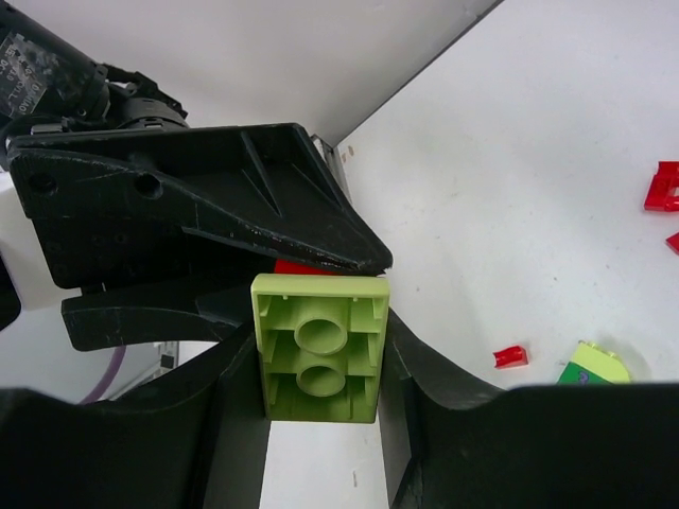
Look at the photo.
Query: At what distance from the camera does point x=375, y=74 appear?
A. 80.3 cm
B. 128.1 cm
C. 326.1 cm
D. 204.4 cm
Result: A. 80.3 cm
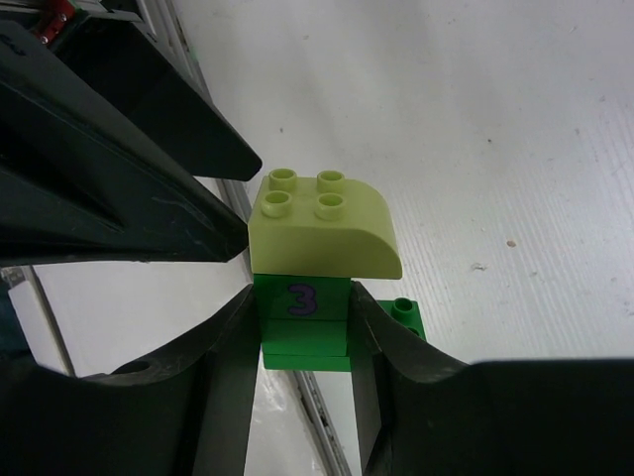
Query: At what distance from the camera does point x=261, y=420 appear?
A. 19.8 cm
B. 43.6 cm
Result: B. 43.6 cm
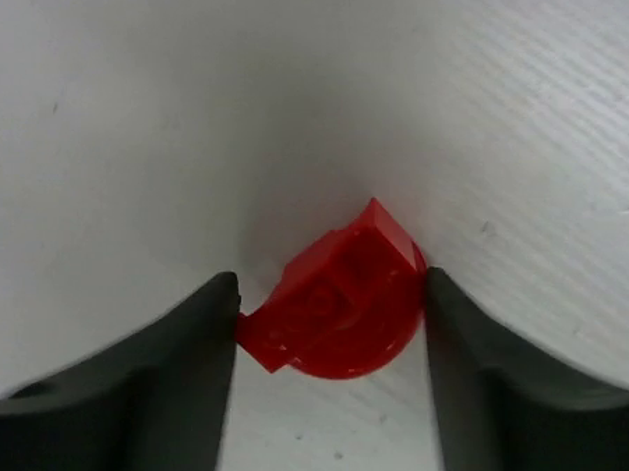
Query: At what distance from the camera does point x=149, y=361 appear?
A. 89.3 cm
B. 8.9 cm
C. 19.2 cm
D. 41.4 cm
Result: B. 8.9 cm
